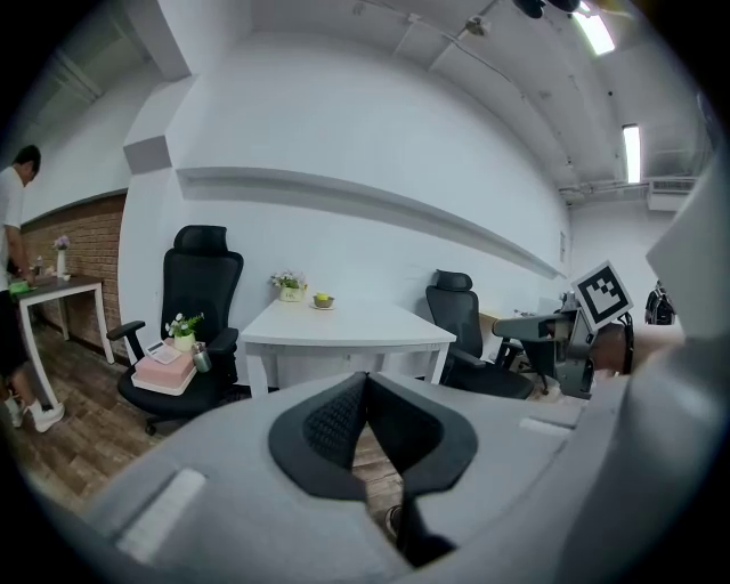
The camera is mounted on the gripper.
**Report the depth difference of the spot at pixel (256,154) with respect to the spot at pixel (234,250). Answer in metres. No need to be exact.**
around -0.18 meters

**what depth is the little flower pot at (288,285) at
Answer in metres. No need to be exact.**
around 0.89 meters

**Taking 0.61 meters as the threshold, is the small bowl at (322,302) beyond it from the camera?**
yes

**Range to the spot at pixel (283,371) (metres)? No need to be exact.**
around 1.05 meters

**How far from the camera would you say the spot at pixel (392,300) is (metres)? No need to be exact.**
around 1.23 meters

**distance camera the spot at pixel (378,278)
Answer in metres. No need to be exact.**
around 1.17 meters

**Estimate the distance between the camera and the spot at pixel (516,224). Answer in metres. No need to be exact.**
around 1.42 meters

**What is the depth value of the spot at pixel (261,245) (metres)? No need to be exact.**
around 0.92 meters

